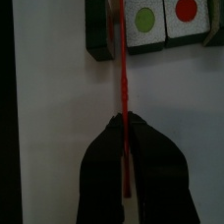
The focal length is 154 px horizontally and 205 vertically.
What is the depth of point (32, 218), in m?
0.179
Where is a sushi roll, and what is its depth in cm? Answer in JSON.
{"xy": [155, 20], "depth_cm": 13.8}
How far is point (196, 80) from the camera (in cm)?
15.3
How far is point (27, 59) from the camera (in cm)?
19.0
